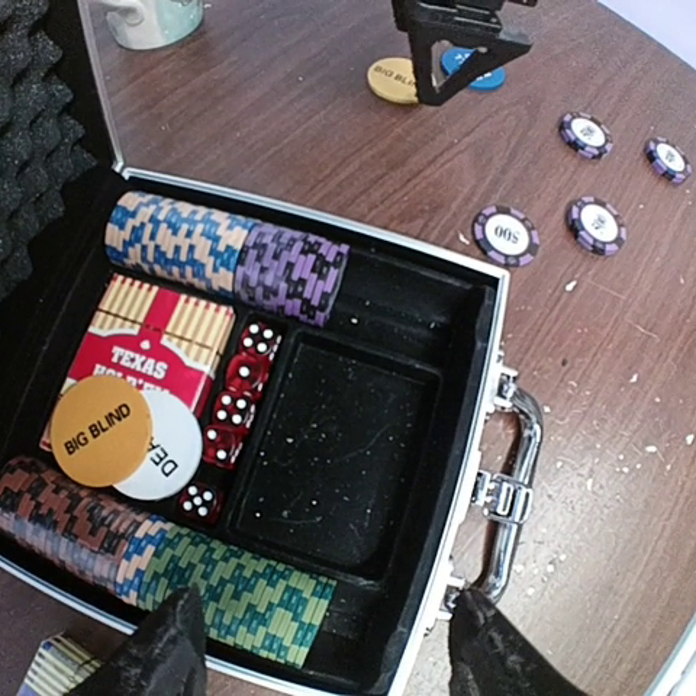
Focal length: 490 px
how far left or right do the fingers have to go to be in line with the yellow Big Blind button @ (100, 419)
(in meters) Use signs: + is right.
-0.096

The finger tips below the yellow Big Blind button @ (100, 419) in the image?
yes

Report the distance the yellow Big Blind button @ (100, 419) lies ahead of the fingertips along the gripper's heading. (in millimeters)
101

